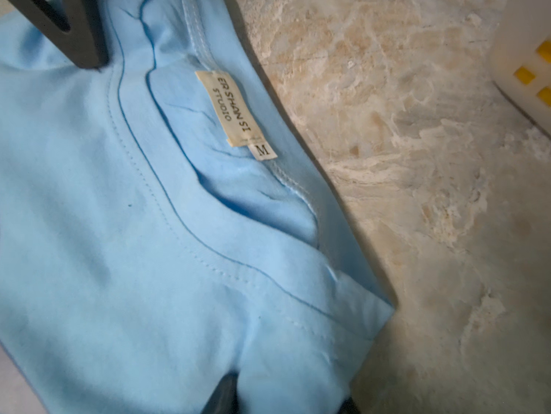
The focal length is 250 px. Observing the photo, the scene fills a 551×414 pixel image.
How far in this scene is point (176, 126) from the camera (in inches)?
4.04

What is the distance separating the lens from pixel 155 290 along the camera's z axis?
0.316 ft

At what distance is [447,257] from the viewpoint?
0.345 feet

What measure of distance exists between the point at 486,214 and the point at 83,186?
0.170m

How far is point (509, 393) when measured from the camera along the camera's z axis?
0.317 feet

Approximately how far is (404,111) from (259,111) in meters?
0.067

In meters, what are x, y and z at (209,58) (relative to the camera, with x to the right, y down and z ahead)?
(-0.029, -0.061, 0.110)

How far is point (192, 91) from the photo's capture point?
4.10 inches

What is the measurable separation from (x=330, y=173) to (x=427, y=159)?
4.2 cm

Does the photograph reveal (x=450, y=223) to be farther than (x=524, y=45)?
Yes

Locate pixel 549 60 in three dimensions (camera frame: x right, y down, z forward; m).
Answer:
(0.088, -0.044, 0.080)

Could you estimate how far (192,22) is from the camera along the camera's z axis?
11.3cm

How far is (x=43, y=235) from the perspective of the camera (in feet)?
0.338

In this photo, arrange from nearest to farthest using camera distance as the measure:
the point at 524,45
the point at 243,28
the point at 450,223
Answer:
the point at 524,45, the point at 450,223, the point at 243,28

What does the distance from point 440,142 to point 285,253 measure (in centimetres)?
8.6

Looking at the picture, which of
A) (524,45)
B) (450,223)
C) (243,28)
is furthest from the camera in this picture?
(243,28)

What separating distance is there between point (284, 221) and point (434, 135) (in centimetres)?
7.9

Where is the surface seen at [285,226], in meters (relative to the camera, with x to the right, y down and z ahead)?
(0.004, 0.007, 0.092)

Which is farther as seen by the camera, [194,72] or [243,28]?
[243,28]

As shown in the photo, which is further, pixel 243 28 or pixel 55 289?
pixel 243 28

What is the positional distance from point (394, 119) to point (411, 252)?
0.186ft

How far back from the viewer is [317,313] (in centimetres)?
7.9

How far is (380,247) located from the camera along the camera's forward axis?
110 mm
